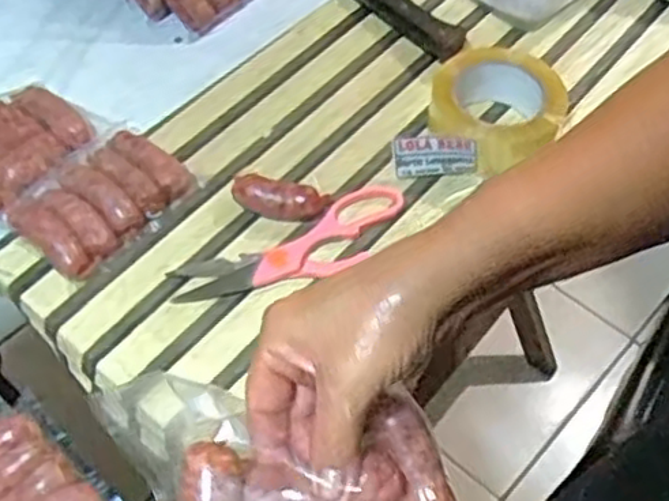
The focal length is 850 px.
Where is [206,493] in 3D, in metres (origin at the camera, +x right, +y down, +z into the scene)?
(-0.057, 0.108, 0.378)

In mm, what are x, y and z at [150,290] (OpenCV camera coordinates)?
(-141, 31, 657)

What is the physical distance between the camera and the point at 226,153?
0.739m

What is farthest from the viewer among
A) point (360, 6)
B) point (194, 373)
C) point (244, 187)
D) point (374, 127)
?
point (360, 6)

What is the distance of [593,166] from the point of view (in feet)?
1.265

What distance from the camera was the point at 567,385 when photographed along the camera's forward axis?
4.353 ft

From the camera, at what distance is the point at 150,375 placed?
61.8 centimetres

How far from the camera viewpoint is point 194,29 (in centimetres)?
82.8

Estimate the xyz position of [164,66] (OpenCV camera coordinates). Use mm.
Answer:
(-159, -172, 795)

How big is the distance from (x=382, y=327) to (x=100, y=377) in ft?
1.101

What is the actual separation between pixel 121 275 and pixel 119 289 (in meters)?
0.011

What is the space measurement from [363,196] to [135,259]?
0.626 feet

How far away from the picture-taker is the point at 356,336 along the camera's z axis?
1.207ft

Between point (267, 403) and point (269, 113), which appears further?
point (269, 113)

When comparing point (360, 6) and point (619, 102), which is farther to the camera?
point (360, 6)

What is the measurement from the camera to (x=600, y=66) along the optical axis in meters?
0.804

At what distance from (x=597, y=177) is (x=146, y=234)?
0.400 metres

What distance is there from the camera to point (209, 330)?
25.20 inches

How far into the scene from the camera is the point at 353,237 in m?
0.687

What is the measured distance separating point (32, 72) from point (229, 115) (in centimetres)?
19.8

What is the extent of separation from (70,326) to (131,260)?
2.68 inches

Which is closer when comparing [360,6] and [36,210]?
[36,210]

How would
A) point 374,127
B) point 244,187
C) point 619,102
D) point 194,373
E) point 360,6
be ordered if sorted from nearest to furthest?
point 619,102 → point 194,373 → point 244,187 → point 374,127 → point 360,6
